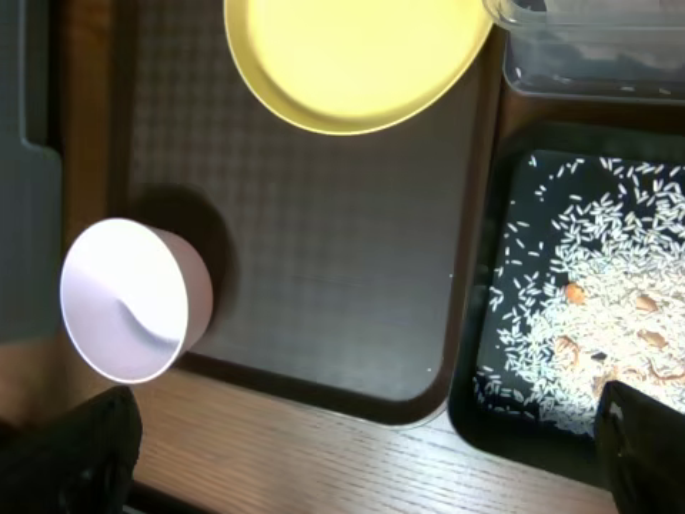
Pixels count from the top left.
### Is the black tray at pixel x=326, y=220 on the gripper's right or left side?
left

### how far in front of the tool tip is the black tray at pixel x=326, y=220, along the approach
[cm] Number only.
23.2

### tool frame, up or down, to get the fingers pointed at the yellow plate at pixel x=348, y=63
up

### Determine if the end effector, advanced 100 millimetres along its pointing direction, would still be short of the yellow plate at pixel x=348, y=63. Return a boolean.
true

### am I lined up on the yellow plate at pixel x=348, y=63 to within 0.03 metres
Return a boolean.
false

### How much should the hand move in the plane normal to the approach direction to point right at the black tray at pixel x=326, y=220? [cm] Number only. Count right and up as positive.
[-2.4, -4.1]

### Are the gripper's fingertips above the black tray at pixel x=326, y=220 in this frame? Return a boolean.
false

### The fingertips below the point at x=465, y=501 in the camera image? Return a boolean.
false

